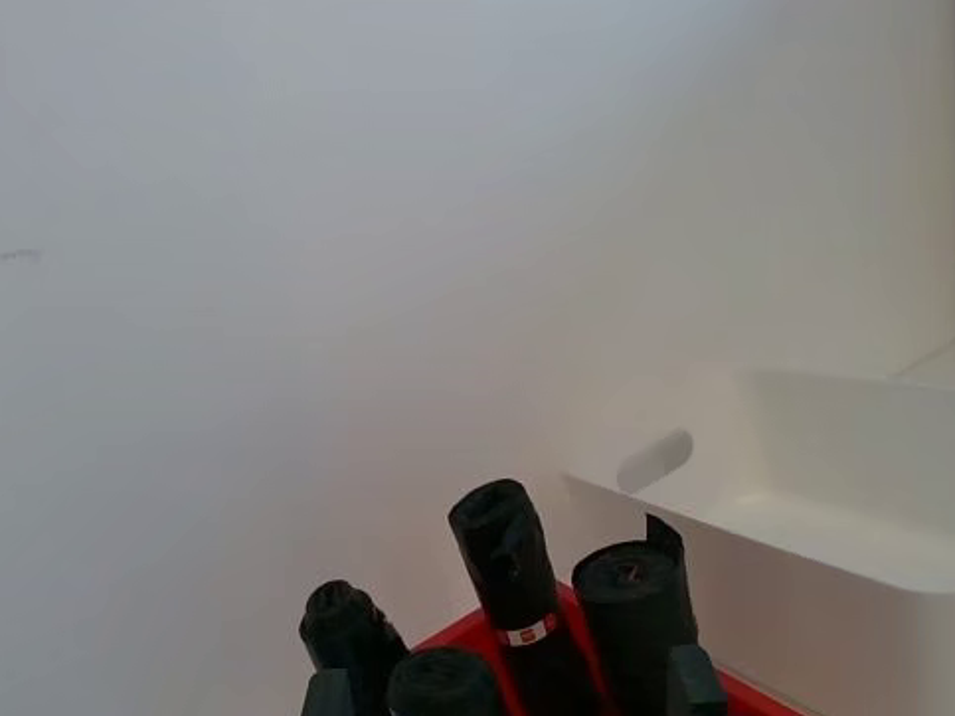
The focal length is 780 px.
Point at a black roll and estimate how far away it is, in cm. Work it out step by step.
Pixel: (495, 523)
Edge pixels: (492, 627), (557, 603)
Size in pixels = √((557 - 492)² + (627 - 603)²) = 69 px
Real size ≈ 3.7 cm
Distance = focal length × real size / size in pixels = 780 × 3.7 / 69 = 41.8 cm
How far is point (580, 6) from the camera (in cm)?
55.6
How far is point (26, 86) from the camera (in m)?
0.40
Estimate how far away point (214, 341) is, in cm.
47.1
